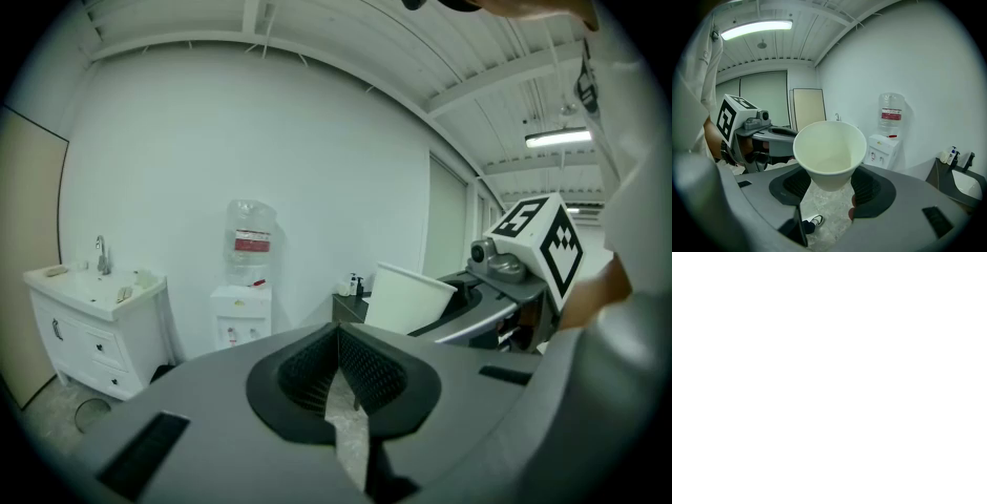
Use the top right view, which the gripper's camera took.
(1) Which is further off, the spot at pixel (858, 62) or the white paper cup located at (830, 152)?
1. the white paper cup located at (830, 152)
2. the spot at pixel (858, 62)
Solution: 2
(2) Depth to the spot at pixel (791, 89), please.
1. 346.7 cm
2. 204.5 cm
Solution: 2
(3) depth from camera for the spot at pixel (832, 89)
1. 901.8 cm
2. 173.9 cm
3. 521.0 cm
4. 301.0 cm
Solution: 2
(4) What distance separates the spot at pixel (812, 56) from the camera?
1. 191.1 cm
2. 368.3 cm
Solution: 1
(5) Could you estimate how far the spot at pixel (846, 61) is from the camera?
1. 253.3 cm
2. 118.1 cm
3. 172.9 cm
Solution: 2
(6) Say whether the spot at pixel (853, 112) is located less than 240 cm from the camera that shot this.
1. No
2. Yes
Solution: 2
